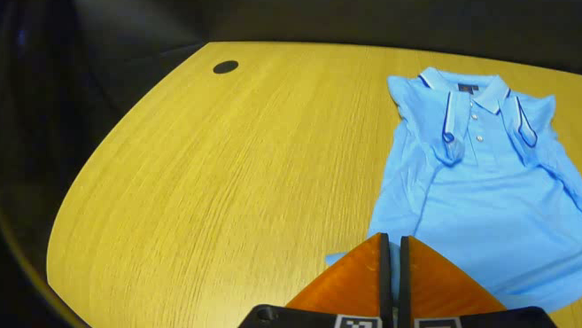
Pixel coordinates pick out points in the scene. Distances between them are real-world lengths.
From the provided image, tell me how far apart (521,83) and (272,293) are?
21.82 inches

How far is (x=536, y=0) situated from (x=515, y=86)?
21.8 centimetres

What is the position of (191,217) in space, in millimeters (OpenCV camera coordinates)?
(-115, 68, 301)

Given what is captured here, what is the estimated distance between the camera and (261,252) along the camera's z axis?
262 millimetres

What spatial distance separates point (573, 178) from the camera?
0.209 metres

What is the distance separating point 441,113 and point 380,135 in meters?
0.096

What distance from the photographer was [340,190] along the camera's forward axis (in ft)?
0.970

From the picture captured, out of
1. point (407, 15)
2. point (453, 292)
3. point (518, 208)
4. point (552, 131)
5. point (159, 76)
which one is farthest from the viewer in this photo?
point (159, 76)

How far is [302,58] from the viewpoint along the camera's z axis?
1.695ft

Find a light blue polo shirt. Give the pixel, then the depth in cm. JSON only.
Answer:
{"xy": [493, 193], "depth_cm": 24.5}

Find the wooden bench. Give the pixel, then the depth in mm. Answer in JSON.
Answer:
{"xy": [223, 175], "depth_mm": 335}

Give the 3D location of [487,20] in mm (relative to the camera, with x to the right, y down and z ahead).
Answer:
(360, -318, 381)

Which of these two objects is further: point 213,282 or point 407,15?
point 407,15

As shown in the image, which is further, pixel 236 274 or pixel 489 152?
pixel 489 152

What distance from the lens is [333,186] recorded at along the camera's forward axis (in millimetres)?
300

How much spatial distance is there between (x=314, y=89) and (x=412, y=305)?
1.303 feet

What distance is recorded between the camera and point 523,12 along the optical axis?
329 mm

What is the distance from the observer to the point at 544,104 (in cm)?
29.9

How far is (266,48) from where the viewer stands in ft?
1.874
